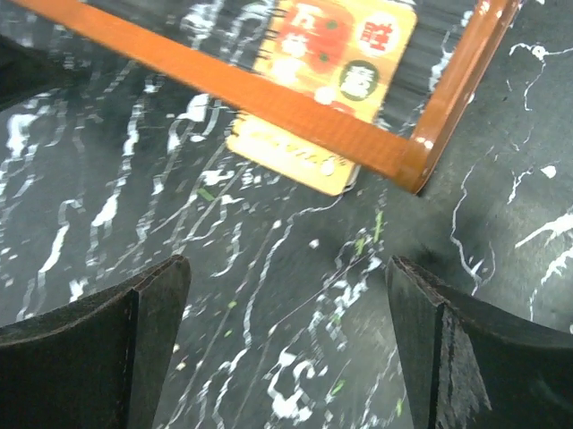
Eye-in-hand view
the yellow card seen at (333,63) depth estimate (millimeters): 211
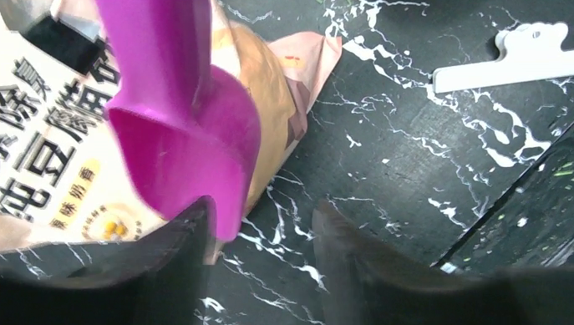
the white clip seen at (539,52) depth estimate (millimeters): 299
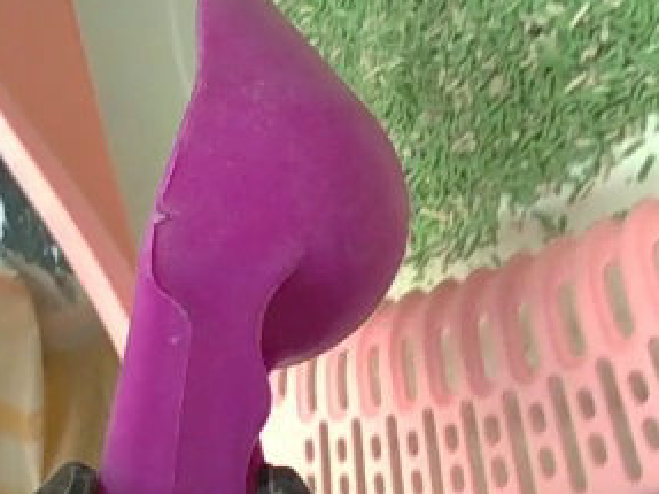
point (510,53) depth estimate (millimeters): 315
